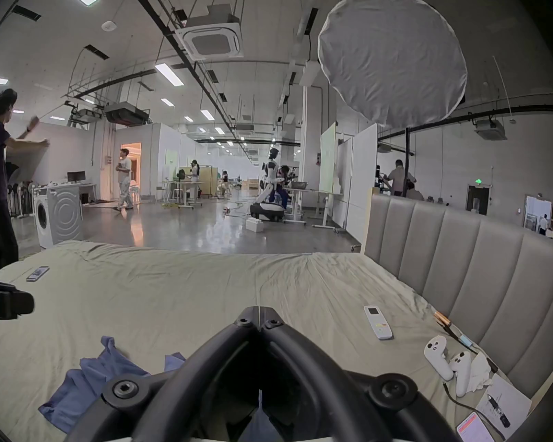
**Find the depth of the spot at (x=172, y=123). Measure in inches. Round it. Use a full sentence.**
From the viewpoint of this photo, the spot at (x=172, y=123) is 254 inches away.

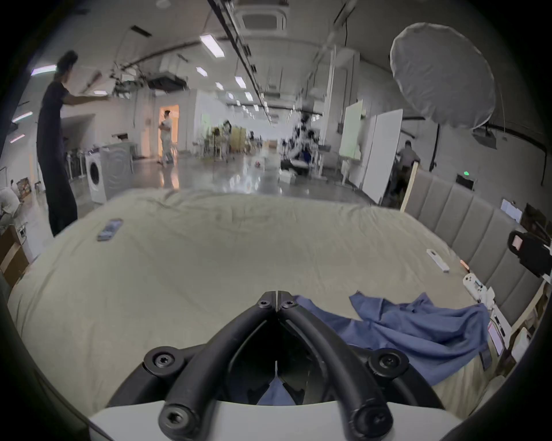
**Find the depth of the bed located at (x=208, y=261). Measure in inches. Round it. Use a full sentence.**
From the viewpoint of this photo, the bed located at (x=208, y=261) is 15 inches away.

